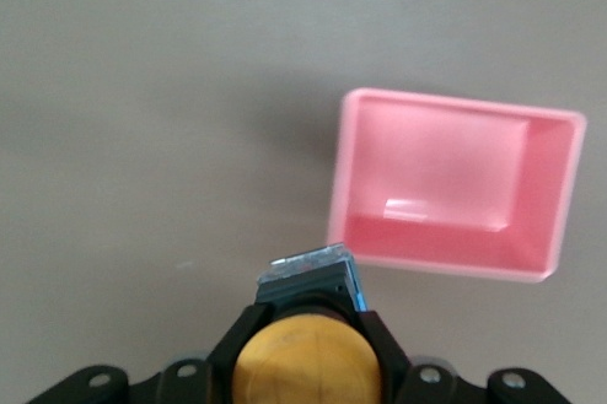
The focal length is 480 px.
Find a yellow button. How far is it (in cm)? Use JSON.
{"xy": [307, 373], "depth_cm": 11.7}
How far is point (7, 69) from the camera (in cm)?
35.2
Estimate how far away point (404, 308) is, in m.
0.39
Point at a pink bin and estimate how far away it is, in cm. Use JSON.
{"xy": [451, 184], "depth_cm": 36.5}
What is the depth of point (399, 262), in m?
0.30
